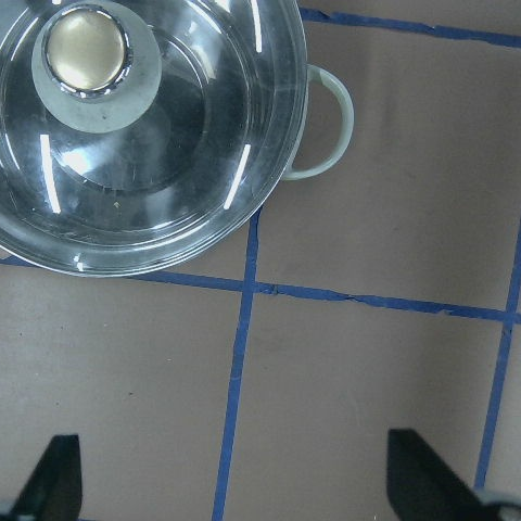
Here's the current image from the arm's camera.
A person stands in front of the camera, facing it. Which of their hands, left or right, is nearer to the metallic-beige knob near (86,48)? Right
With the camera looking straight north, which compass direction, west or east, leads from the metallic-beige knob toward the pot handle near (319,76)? East
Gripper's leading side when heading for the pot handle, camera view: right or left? Right
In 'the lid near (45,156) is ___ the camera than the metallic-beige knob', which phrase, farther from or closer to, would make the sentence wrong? Closer to
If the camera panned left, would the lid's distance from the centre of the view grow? No
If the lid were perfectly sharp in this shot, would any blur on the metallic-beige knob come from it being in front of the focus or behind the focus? In front of the focus
